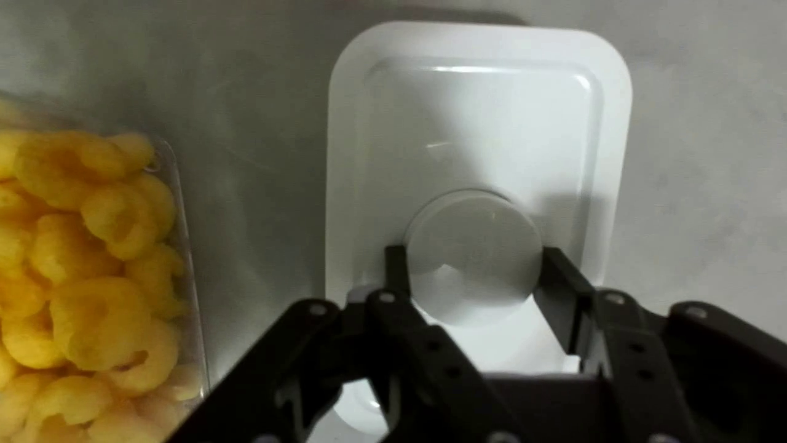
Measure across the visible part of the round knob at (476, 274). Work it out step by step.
Real size ≈ 5.1 cm
Opposite edges: (464, 190), (484, 322)
Size in pixels = √((484 - 464)² + (322 - 190)²) = 134 px
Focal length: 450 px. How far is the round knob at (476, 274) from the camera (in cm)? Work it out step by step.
Depth = focal length × real size / size in pixels = 450 × 5.1 / 134 = 17.1 cm
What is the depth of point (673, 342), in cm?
11.6
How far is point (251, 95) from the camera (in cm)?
20.9
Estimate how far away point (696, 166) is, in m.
0.21
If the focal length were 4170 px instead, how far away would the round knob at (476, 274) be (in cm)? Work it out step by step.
Depth = focal length × real size / size in pixels = 4170 × 5.1 / 134 = 158.7 cm
